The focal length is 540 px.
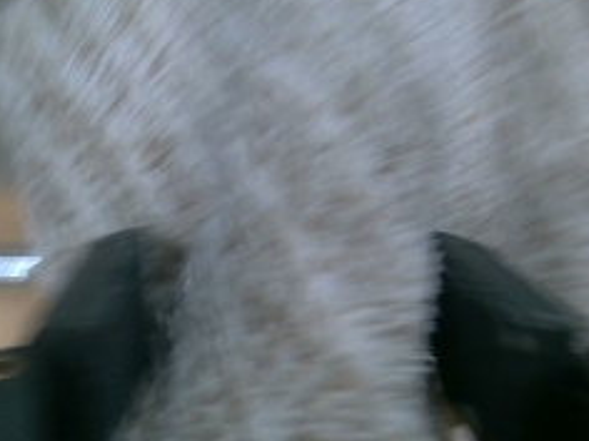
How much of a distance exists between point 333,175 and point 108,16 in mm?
66

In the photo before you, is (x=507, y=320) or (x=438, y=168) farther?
(x=438, y=168)

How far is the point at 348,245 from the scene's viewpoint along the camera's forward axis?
0.303ft

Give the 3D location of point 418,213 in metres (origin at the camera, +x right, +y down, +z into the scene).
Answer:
(0.022, -0.001, 0.102)

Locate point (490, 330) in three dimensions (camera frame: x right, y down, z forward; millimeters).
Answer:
(27, 15, 78)

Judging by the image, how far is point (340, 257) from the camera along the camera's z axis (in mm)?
91

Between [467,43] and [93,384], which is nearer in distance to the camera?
[93,384]

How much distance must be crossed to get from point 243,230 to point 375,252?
0.022 meters

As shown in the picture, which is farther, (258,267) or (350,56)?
(350,56)

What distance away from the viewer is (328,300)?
0.284 feet

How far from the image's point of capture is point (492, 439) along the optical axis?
7.7 centimetres

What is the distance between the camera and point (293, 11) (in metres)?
0.122

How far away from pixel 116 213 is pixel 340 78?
0.176 feet

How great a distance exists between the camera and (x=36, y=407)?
0.190 ft

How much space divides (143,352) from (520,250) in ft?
0.262

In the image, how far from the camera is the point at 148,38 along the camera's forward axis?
0.119 metres

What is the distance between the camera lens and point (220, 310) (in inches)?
3.43
